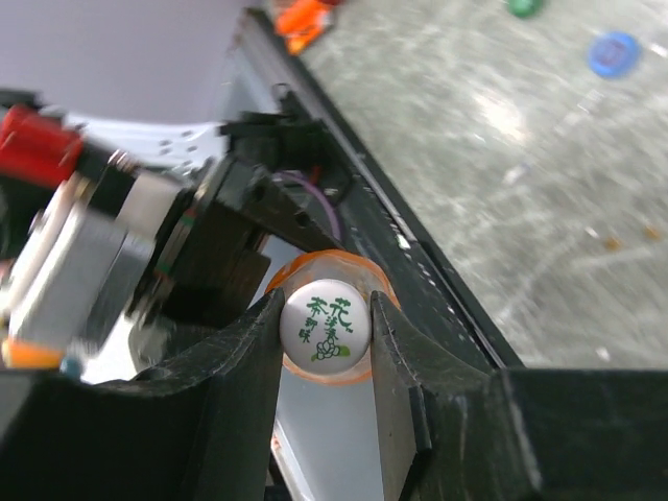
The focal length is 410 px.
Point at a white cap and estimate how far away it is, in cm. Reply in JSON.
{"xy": [326, 318], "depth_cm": 13.1}
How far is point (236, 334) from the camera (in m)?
0.10
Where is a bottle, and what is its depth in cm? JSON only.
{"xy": [328, 286], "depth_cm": 13.2}
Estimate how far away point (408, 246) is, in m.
0.51
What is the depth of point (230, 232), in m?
0.20
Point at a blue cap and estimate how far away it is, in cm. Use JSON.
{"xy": [616, 51], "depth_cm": 31.7}
